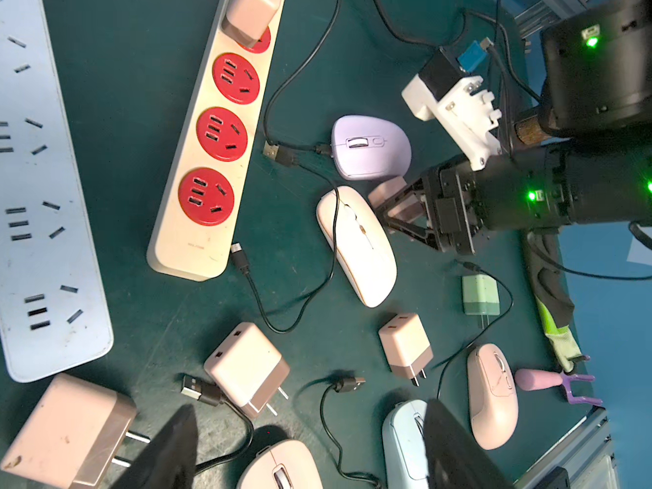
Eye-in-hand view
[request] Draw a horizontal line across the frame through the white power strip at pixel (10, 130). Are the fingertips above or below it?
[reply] below
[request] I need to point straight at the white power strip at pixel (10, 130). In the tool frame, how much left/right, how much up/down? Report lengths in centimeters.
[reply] left: 15.0 centimeters; up: 5.2 centimeters
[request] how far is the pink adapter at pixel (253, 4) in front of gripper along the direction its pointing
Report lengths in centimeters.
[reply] 18.9 centimeters
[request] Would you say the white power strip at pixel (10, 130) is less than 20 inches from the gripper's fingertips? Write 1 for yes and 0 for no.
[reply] 1
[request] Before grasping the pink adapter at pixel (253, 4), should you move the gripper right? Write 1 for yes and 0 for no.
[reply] 0
